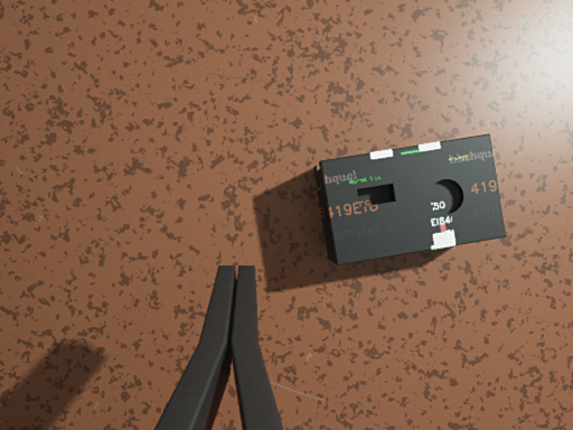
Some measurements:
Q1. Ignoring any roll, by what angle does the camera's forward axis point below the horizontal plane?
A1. 88 degrees.

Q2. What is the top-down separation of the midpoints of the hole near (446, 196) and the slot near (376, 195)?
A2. 2.9 centimeters.

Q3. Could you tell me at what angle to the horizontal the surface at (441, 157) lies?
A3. 0 degrees.

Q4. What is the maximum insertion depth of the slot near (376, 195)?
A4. 0.8 centimeters.

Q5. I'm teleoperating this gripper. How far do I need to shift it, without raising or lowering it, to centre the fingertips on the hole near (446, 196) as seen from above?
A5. 8.8 centimeters.

